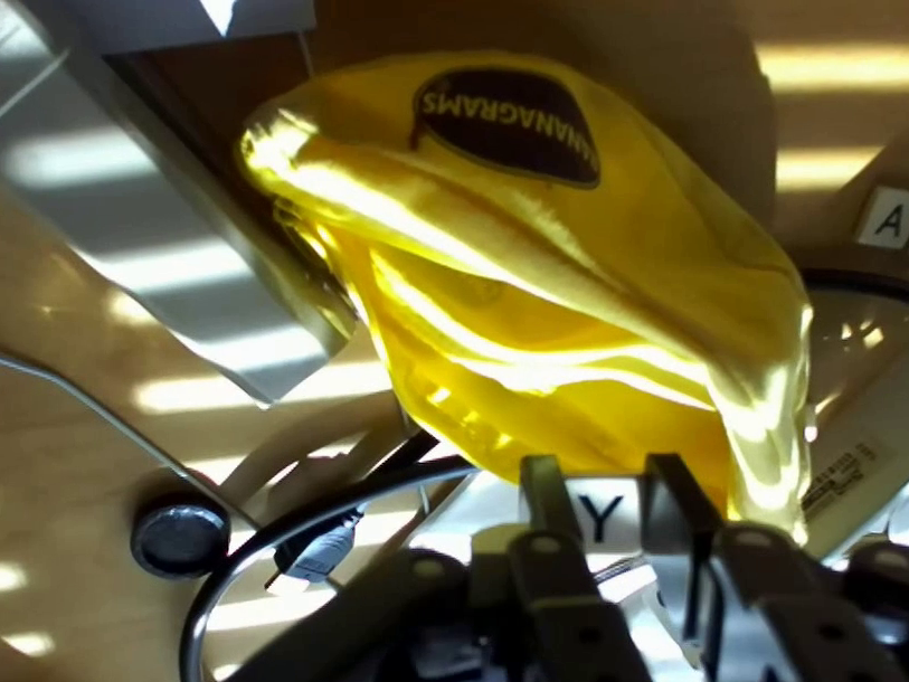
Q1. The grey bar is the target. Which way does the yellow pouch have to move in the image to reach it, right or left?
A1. left

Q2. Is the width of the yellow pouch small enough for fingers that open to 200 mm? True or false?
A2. true

